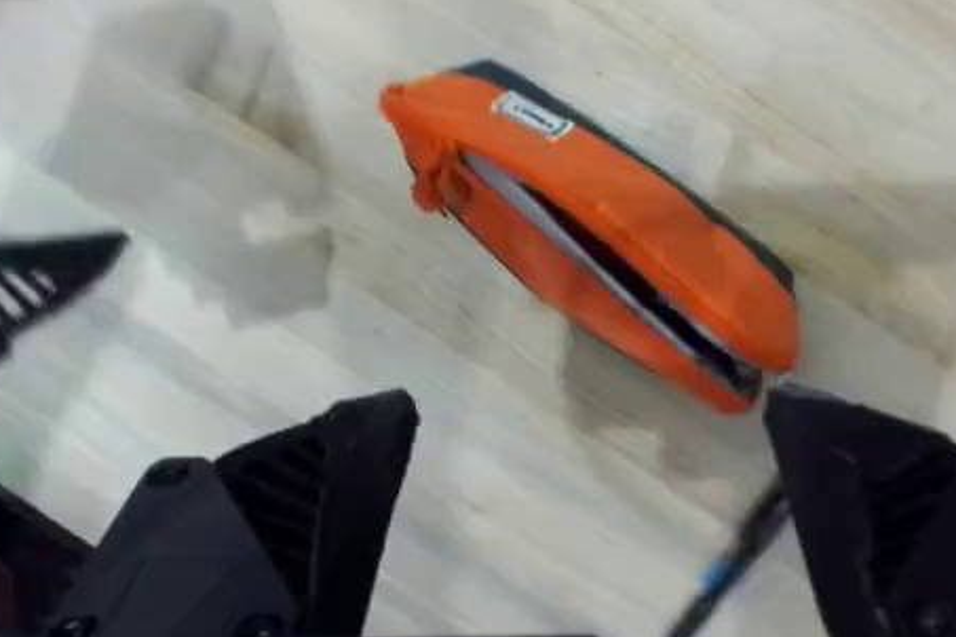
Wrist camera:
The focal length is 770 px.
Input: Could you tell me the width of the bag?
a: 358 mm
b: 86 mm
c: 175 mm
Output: b
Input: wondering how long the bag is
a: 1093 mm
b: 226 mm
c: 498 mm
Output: b
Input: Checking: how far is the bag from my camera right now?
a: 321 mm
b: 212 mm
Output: a
